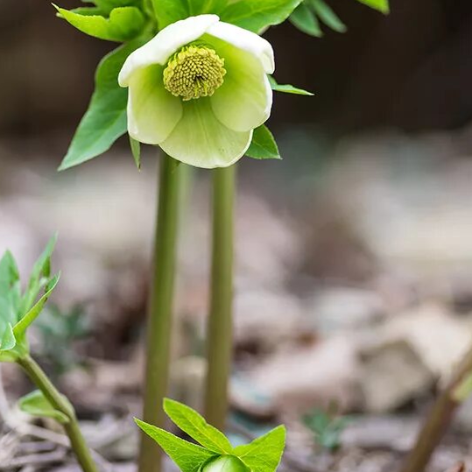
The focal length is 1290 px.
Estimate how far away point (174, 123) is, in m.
0.46
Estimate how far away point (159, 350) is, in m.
0.50
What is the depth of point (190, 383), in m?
0.65
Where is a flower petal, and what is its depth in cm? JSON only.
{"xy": [165, 45], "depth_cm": 42.8}
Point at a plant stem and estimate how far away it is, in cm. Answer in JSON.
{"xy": [158, 337], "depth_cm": 50.0}
